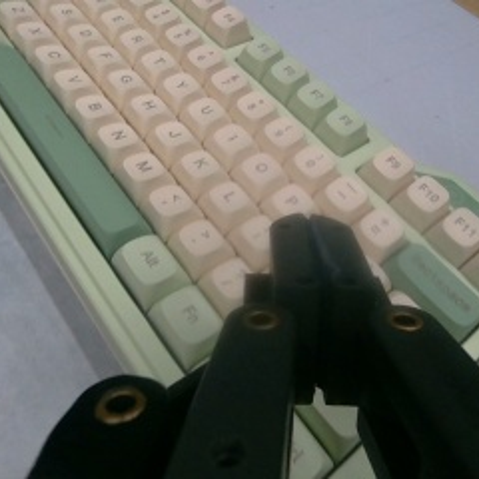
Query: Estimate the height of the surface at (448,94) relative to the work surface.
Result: 0.0 cm
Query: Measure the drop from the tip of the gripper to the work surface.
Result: 6.1 cm
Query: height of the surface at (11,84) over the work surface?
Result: 2.8 cm
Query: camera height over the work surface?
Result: 15.3 cm
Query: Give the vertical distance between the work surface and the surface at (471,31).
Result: 0.0 cm
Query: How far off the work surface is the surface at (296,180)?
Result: 2.9 cm
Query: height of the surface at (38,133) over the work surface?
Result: 2.8 cm
